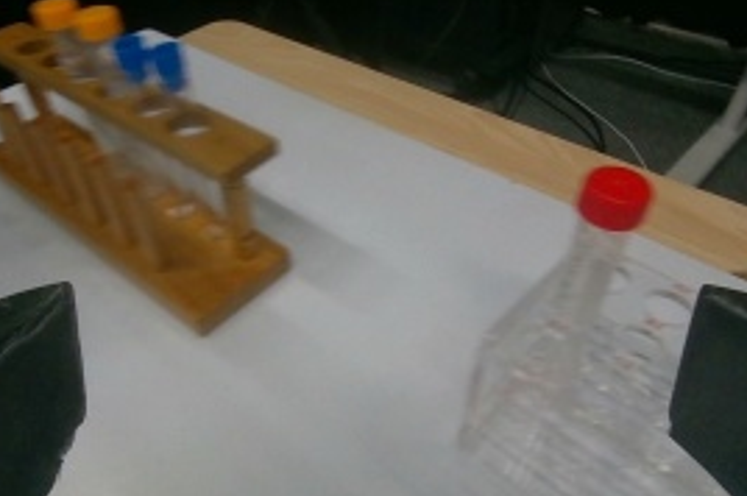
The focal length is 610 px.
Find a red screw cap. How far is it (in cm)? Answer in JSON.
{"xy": [617, 190], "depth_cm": 18.2}
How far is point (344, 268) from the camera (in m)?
0.345
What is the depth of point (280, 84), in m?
0.545
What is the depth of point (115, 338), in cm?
31.6
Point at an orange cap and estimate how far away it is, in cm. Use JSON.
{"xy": [54, 9], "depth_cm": 31.2}
